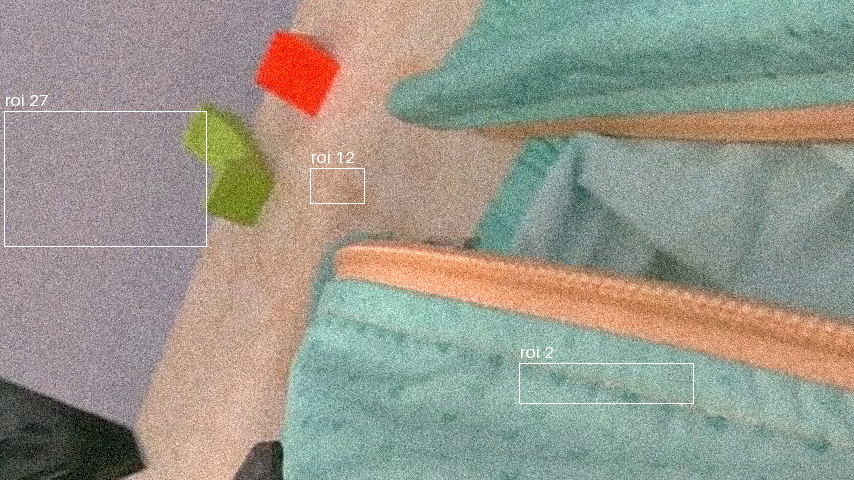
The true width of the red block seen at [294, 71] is 34mm.
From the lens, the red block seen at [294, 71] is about 391mm away.
